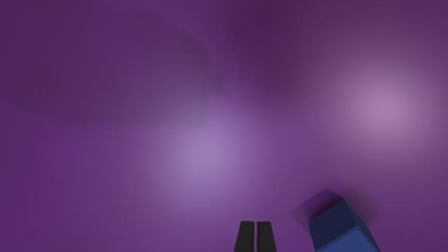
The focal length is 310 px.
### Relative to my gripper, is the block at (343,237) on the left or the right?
From what I can see, right.

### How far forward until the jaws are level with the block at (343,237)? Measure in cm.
Approx. 4.5 centimetres.

